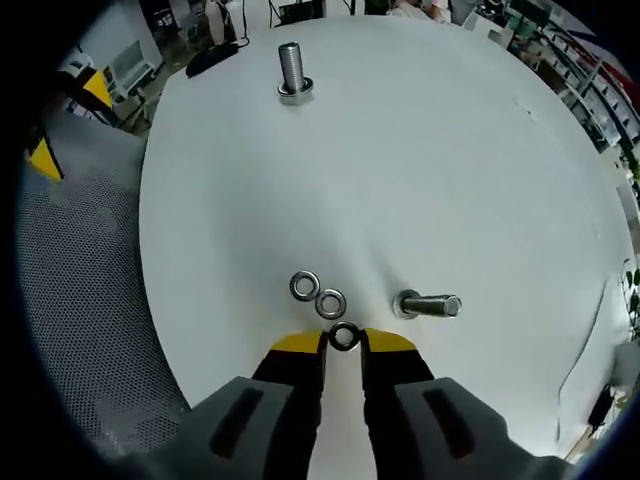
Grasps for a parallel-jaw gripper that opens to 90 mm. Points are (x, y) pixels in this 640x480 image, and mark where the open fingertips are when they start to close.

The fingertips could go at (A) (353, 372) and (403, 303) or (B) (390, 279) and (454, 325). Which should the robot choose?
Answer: B

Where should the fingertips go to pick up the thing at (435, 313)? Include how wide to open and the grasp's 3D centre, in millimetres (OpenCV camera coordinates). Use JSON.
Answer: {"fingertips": [[398, 340], [440, 270]], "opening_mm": 44, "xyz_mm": [45, 34, 99]}

